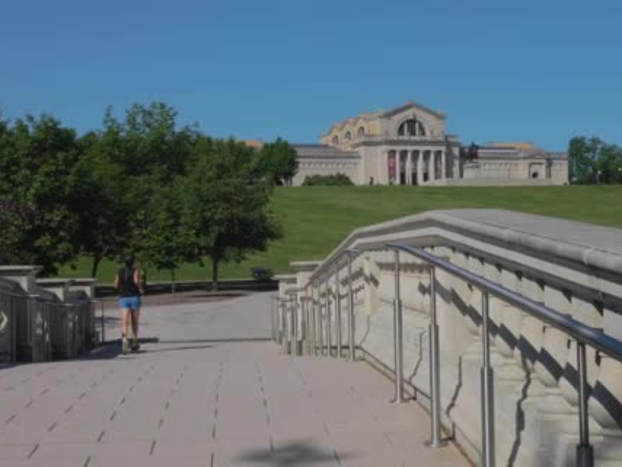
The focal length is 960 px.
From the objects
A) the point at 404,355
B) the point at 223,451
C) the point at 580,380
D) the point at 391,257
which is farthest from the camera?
the point at 391,257

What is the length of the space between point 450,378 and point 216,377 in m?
3.57

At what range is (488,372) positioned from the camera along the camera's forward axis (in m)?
4.08

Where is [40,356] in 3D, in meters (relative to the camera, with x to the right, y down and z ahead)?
(-4.59, 2.08, 16.14)

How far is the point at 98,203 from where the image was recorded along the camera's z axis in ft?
150

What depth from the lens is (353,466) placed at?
15.7 feet

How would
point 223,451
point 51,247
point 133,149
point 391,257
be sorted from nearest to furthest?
1. point 223,451
2. point 391,257
3. point 51,247
4. point 133,149

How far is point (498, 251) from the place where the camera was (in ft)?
15.1

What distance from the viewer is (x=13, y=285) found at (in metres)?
14.8

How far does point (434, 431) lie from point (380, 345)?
3.34 metres

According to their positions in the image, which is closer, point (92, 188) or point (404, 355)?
point (404, 355)

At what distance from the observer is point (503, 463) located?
4212 mm

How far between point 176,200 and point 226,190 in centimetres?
256

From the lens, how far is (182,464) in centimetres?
490

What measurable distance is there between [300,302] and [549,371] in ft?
39.7

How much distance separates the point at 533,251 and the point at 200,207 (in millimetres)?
43734

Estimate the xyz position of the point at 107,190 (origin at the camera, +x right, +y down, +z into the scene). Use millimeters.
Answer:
(-9992, -2107, 46890)

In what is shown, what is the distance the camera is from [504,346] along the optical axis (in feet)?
15.1

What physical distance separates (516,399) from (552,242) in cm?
81

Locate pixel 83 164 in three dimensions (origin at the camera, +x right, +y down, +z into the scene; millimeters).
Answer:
(-10759, -3278, 45258)

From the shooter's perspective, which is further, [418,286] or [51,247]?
[51,247]

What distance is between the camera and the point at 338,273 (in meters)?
11.1

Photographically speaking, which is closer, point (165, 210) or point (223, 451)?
point (223, 451)
